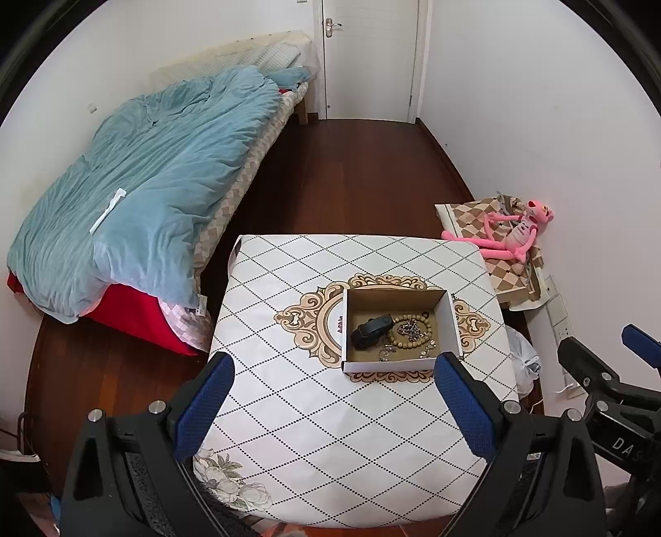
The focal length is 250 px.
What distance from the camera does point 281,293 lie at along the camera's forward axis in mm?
490

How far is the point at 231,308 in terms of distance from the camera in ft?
1.547

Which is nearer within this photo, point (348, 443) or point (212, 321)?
point (348, 443)

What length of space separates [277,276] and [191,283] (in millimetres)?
188

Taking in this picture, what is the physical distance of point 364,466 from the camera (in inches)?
12.27

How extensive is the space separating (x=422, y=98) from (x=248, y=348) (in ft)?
8.277

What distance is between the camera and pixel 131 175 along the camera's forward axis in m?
0.659

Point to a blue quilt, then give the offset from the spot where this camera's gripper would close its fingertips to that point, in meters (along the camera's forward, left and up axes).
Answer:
(157,178), offset (0.352, 0.436, 0.290)

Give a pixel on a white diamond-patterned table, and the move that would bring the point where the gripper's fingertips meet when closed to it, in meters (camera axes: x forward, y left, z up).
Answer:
[331,446], offset (0.201, 0.002, -0.221)

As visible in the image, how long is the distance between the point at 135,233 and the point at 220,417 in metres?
0.397

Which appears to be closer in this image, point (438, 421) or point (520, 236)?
point (438, 421)

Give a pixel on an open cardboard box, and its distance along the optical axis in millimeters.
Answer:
(451, 318), 379 millimeters

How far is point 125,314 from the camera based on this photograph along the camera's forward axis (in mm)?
561

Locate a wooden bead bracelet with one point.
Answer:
(426, 336)

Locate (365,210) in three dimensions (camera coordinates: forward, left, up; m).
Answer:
(1.315, -0.177, 0.374)

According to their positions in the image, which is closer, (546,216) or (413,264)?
(413,264)

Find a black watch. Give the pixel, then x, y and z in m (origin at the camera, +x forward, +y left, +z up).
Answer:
[371, 329], at (0.390, -0.060, -0.077)

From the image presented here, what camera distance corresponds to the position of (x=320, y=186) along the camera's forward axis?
1449 mm

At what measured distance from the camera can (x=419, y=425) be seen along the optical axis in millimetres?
345

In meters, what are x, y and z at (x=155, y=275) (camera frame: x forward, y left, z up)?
(0.421, 0.357, 0.011)

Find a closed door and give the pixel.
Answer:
[368, 58]

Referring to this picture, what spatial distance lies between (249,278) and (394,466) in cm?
44.9

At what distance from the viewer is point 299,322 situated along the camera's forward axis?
0.455m
